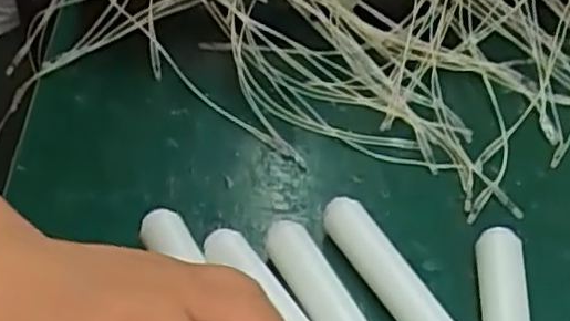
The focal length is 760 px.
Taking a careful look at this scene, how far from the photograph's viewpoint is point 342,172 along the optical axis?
396 mm

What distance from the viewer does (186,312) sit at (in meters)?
0.252

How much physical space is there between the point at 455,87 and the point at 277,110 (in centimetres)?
11.1

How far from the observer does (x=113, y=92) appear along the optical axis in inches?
17.55

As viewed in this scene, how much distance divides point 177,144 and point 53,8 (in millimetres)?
134

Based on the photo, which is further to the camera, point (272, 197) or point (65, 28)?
point (65, 28)

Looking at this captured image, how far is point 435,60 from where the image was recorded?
466 millimetres

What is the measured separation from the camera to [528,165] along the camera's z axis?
40.4 centimetres

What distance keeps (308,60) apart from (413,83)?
0.064 metres

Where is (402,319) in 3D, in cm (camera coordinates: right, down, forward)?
(4.8, 6.5, 30.9)

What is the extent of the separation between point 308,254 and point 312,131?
0.350 ft

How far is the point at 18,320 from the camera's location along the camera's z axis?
24.0 centimetres

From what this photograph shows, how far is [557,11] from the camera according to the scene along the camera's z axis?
1.512 ft

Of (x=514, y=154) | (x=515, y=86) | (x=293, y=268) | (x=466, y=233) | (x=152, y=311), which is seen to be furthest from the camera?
(x=515, y=86)

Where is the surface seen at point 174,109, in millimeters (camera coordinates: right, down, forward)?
(-63, -29, 436)

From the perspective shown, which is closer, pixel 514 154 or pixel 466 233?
pixel 466 233

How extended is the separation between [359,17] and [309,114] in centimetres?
7.6

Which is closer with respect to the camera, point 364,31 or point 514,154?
point 514,154

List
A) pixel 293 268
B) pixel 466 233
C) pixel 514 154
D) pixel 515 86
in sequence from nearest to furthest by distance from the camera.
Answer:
pixel 293 268
pixel 466 233
pixel 514 154
pixel 515 86

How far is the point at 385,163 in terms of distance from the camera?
40.6cm

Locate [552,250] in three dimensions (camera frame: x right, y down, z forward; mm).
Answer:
(124, 42, 350)

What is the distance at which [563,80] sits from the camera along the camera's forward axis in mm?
452

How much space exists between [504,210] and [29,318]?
0.759 ft
